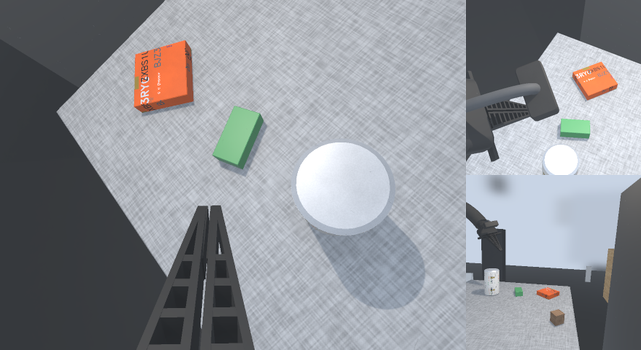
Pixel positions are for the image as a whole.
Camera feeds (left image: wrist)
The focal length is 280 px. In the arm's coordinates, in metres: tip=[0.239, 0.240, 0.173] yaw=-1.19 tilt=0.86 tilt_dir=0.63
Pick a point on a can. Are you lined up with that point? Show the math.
Can: at (343, 187)
Spot straight below the gripper: (277, 227)
Error right in the image ≈ 0.061 m
Error up in the image ≈ 0.022 m
Image right, in the arm's axes = (cos(yaw), sin(yaw)) = (cos(-1.19), sin(-1.19)) = (0.372, -0.928)
Image up, in the arm's axes = (-sin(yaw), cos(yaw)) = (0.928, 0.372)
Move = error right · image right + error up · image up = 0.061 · (0.372, -0.928) + 0.022 · (0.928, 0.372) = (0.043, -0.048) m
Goal = tip + move = (0.239, 0.240) + (0.043, -0.048) = (0.282, 0.192) m
Length of the move = √(0.043² + (-0.048)²) = 0.064 m
Lined up (within 0.02 m)? 0.064 ≥ 0.02, so no
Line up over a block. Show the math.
Block: at (238, 136)
Spot straight below the gripper: (277, 227)
Error right in the image ≈ -0.035 m
Error up in the image ≈ 0.103 m
Image right, in the arm's axes = (cos(yaw), sin(yaw)) = (cos(-1.19), sin(-1.19)) = (0.372, -0.928)
Image up, in the arm's axes = (-sin(yaw), cos(yaw)) = (0.928, 0.372)
Move = error right · image right + error up · image up = -0.035 · (0.372, -0.928) + 0.103 · (0.928, 0.372) = (0.083, 0.071) m
Goal = tip + move = (0.239, 0.240) + (0.083, 0.071) = (0.322, 0.311) m
Length of the move = √(0.083² + 0.071²) = 0.109 m
Already lined up (within 0.02 m)? 0.109 ≥ 0.02, so no
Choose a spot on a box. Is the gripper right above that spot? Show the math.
Box: at (163, 77)
Spot straight below the gripper: (277, 227)
Error right in the image ≈ -0.138 m
Error up in the image ≈ 0.201 m
Image right, in the arm's axes = (cos(yaw), sin(yaw)) = (cos(-1.19), sin(-1.19)) = (0.372, -0.928)
Image up, in the arm's axes = (-sin(yaw), cos(yaw)) = (0.928, 0.372)
Move = error right · image right + error up · image up = -0.138 · (0.372, -0.928) + 0.201 · (0.928, 0.372) = (0.135, 0.203) m
Goal = tip + move = (0.239, 0.240) + (0.135, 0.203) = (0.374, 0.443) m
Length of the move = √(0.135² + 0.203²) = 0.244 m
Lined up (within 0.02 m)? 0.244 ≥ 0.02, so no
